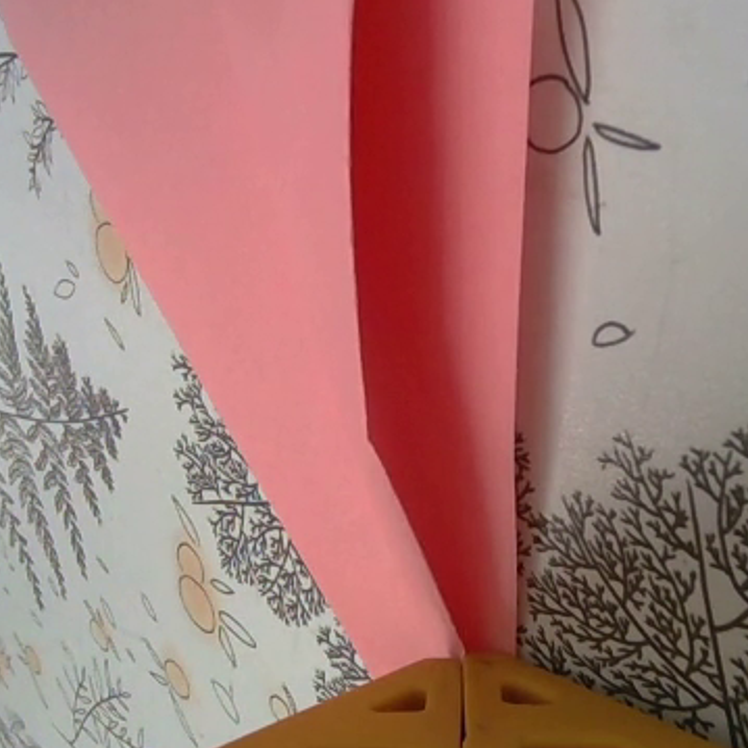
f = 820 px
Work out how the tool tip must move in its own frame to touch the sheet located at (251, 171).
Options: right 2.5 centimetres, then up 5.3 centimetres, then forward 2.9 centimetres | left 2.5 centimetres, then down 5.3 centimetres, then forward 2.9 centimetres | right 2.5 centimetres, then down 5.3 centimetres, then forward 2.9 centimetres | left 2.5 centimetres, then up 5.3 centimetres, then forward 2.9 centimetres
left 2.5 centimetres, then up 5.3 centimetres, then forward 2.9 centimetres
